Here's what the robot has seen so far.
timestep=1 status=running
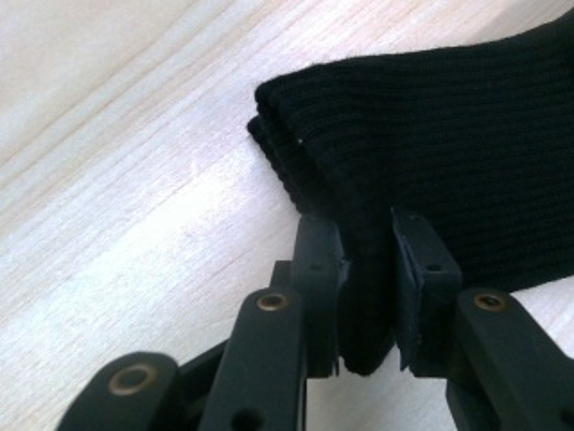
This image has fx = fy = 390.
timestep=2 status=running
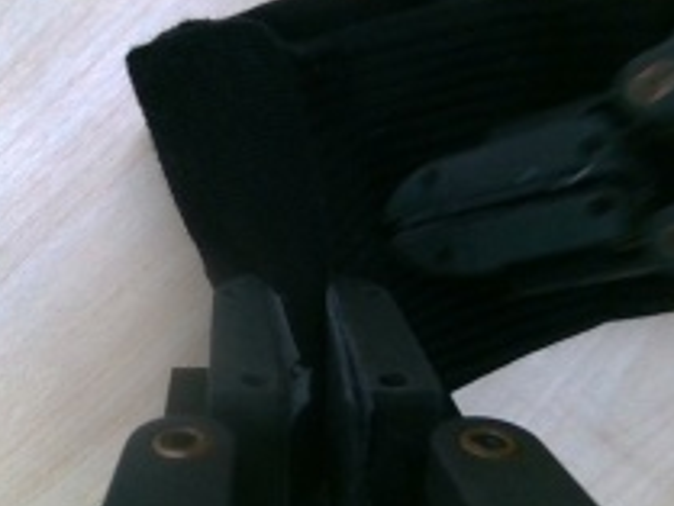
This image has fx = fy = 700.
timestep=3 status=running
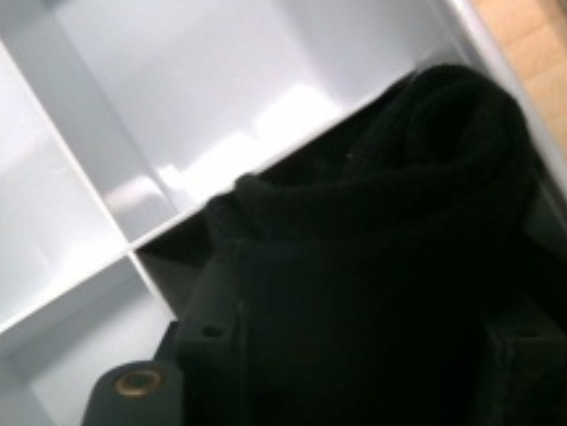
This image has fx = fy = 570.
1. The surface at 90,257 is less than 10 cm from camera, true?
No.
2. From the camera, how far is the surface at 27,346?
15.8 cm.
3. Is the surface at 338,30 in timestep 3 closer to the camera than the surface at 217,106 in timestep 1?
No.
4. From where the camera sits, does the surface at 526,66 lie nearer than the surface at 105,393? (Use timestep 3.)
No.
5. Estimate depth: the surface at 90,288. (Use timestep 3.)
14.6 cm.
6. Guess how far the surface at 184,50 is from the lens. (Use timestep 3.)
15.7 cm.
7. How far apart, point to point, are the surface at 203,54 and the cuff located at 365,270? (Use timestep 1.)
7.9 cm.
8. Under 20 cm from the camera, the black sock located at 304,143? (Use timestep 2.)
Yes.
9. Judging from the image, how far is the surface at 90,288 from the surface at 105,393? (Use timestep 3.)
8.4 cm.
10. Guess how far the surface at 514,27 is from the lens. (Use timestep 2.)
11.5 cm.
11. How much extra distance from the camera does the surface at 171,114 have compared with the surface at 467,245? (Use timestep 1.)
2.4 cm.
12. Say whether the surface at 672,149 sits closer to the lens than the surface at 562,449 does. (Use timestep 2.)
Yes.
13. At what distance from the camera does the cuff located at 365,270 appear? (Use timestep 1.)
8.7 cm.
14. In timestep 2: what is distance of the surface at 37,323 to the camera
13.6 cm.
